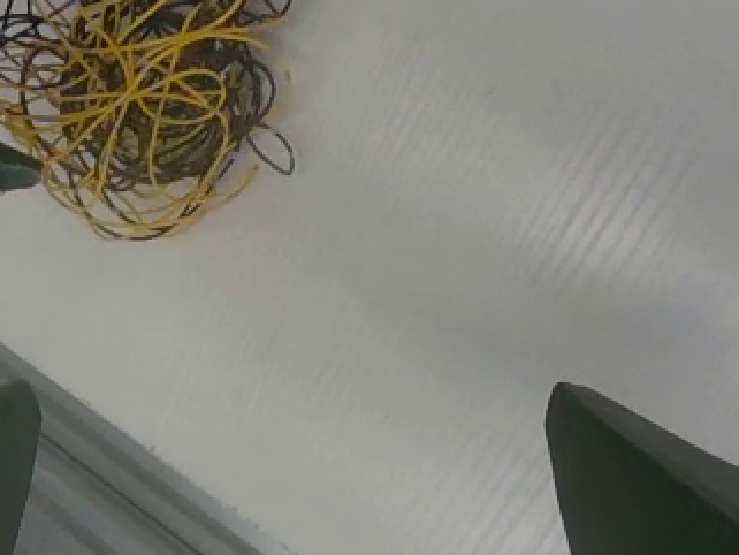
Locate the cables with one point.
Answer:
(136,61)

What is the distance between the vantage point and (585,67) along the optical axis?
324 mm

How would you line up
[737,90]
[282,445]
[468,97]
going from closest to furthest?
[737,90] < [468,97] < [282,445]

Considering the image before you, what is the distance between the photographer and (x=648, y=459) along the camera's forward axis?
0.362 feet

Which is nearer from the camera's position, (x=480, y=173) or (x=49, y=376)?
(x=480, y=173)

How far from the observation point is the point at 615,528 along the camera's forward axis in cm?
12.1

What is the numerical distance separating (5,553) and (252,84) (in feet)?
0.81

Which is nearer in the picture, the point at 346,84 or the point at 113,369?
the point at 346,84

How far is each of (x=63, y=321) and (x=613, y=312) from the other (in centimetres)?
23.6

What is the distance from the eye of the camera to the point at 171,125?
33.6 centimetres

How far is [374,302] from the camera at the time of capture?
0.35m

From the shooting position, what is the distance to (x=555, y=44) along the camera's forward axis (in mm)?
327

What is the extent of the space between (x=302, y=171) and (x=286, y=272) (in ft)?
0.13

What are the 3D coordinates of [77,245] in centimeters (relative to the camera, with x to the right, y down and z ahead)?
(-13.0, -1.6, 39.2)

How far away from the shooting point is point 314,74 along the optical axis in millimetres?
355

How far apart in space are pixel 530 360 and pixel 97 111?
0.611 feet

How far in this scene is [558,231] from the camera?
330mm

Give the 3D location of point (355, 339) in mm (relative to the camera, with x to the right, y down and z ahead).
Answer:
(-6, 24, 355)
